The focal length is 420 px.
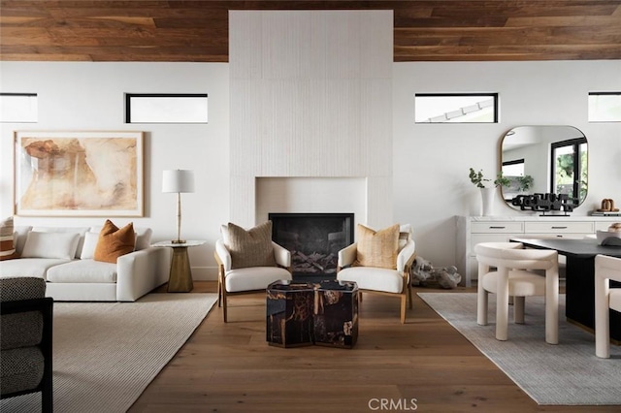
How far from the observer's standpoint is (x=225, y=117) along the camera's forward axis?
19.2 ft

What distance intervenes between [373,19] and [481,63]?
1.86 m

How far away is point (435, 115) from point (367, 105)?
4.72 feet

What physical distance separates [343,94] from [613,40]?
364 cm

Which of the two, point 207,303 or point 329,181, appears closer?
point 207,303

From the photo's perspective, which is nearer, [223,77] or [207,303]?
[207,303]

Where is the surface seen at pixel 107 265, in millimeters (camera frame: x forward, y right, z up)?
(4652, -2240, -647)

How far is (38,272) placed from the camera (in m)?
4.54

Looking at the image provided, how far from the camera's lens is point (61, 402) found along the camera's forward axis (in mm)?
2285

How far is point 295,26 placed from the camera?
5.07 metres

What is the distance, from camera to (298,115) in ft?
16.7

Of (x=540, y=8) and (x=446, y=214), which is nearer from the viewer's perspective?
(x=540, y=8)

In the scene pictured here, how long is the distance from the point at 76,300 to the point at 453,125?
521cm

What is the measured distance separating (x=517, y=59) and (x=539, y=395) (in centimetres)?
492

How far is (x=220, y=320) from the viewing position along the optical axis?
3898 millimetres

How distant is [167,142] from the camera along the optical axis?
5.86 m

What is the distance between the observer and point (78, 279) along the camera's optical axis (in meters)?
4.52

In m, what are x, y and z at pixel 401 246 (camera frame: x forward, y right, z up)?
(4.36, 0.94, -0.42)

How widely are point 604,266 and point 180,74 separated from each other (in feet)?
17.5

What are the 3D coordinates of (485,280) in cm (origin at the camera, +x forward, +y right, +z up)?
(355, 147, -62)

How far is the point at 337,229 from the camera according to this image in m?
5.37
